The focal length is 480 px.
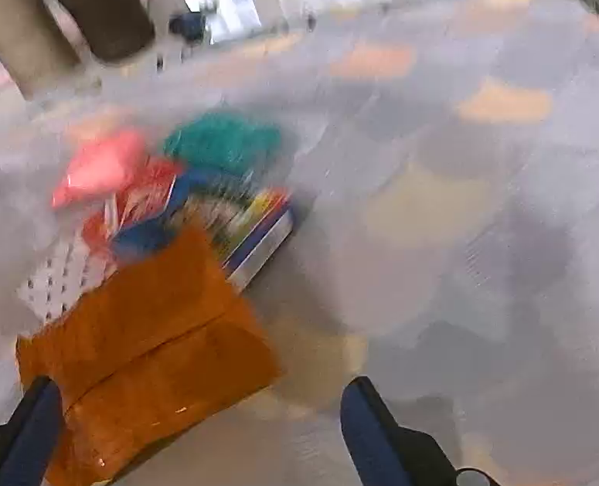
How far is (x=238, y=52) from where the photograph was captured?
13.27 inches

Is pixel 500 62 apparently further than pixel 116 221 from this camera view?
Yes

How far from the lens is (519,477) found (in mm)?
125

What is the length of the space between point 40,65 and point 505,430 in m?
0.449

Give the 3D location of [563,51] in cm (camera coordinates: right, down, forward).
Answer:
(17.4, -12.1, 25.4)

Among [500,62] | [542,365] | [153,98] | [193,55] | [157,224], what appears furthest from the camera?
[193,55]

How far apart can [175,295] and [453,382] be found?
102 mm

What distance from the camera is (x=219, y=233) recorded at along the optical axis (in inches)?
7.46

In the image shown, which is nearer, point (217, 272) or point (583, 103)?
point (217, 272)

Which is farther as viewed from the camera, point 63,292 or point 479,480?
point 63,292

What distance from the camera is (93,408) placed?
148mm

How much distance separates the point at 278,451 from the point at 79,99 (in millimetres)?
335

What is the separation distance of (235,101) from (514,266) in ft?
0.642

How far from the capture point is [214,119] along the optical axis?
237 millimetres

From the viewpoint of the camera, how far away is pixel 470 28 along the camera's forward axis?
0.290 metres

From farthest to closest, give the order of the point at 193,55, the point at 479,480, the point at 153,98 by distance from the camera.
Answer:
1. the point at 193,55
2. the point at 153,98
3. the point at 479,480

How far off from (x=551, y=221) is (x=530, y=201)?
0.014 m

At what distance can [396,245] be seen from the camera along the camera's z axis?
0.629 ft

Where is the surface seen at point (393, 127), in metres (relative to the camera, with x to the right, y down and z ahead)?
(0.050, -0.059, 0.239)

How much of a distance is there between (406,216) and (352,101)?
3.64 inches

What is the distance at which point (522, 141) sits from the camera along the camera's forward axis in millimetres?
213

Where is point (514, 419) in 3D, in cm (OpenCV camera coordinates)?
(7.3, 5.5, 13.7)

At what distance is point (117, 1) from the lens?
35.7 cm
